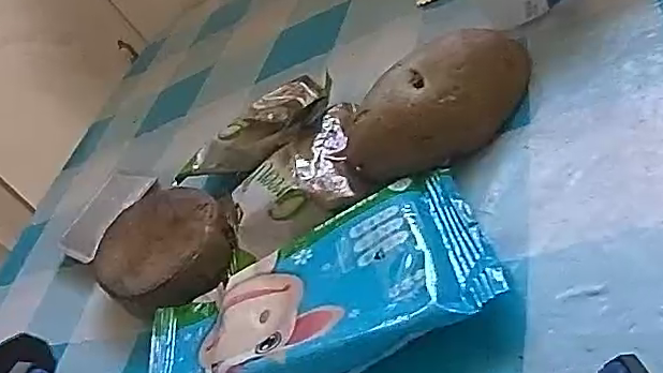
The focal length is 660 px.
Question: The potato at (x=450, y=94) — how long is it? Round it.
Answer: 8 centimeters.

Question: Measure the cartoon cow at (x=260, y=316) to the blue snack wrapper at (x=402, y=264), straight line. Round it.
Answer: 5 centimeters.

